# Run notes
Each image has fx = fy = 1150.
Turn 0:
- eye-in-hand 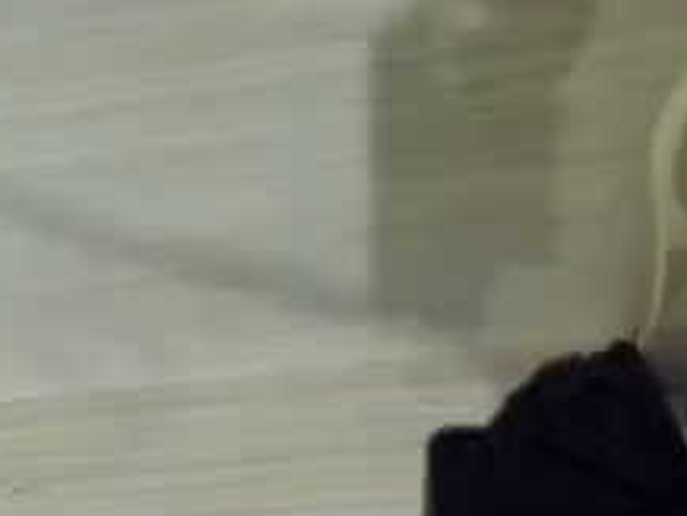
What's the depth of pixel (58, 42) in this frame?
24 cm.
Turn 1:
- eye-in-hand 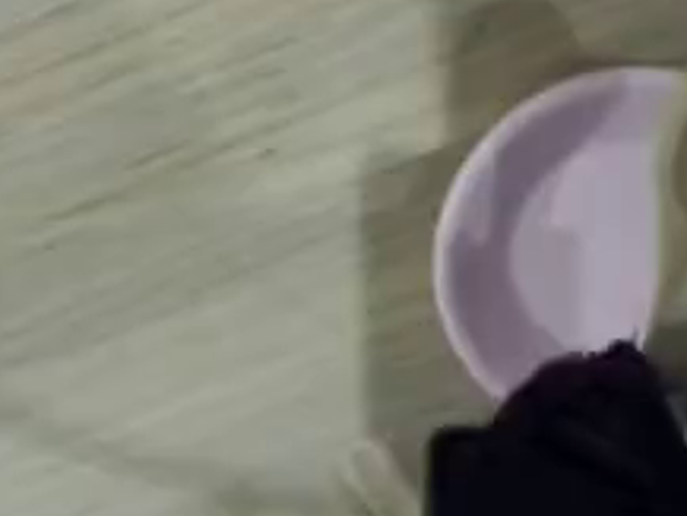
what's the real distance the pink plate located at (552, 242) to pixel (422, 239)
3 cm.
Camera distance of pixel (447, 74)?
23 cm.
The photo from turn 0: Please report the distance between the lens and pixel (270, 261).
26 cm.
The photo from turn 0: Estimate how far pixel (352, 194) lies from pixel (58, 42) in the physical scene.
7 cm.
